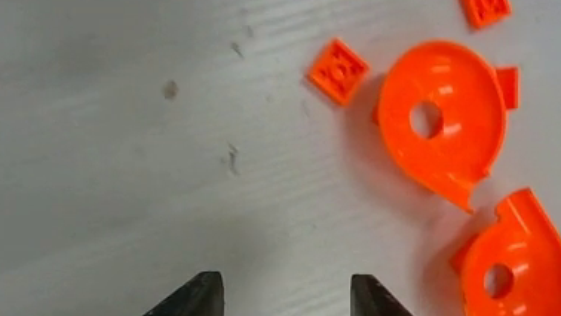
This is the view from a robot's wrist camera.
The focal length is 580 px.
### Work out how far the gripper fingertips are from the orange legos located at (440,119). Tell me briefly.
Approximately 8.7 centimetres.

